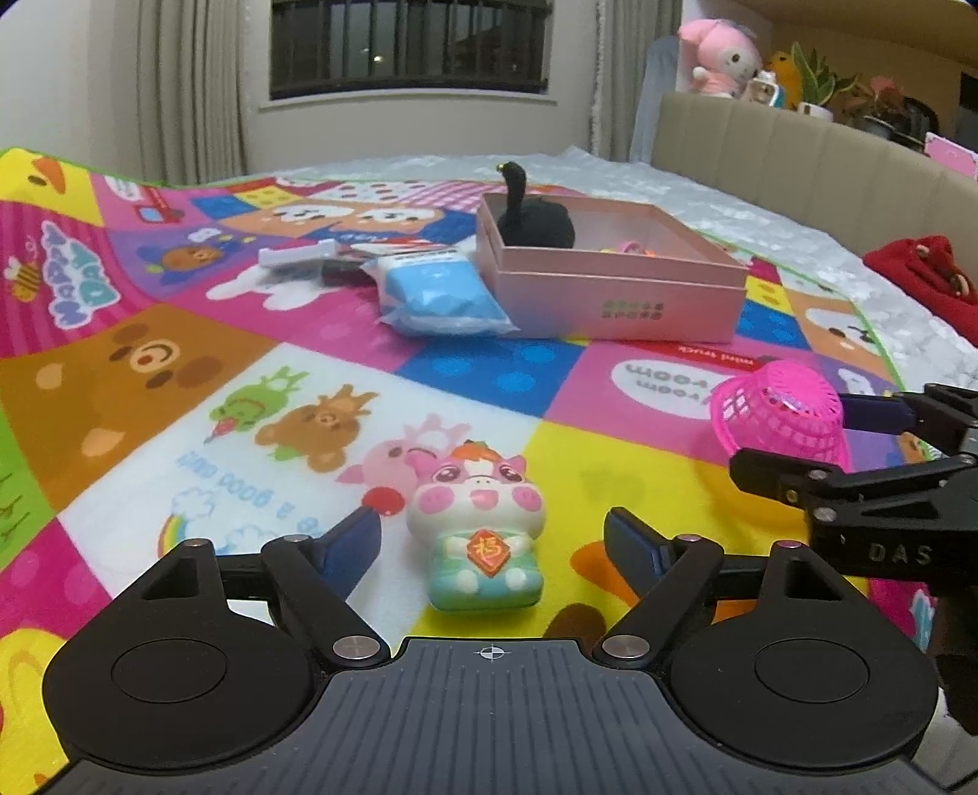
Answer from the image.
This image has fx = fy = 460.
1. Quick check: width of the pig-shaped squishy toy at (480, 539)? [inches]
around 1.8 inches
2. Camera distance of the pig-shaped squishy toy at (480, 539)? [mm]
around 141 millimeters
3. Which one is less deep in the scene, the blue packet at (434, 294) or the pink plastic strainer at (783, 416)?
the pink plastic strainer
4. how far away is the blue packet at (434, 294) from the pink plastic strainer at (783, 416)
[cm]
around 21.1 centimeters
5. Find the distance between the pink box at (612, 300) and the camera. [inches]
around 12.1 inches
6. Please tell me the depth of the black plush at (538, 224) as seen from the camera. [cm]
around 37.7 centimeters
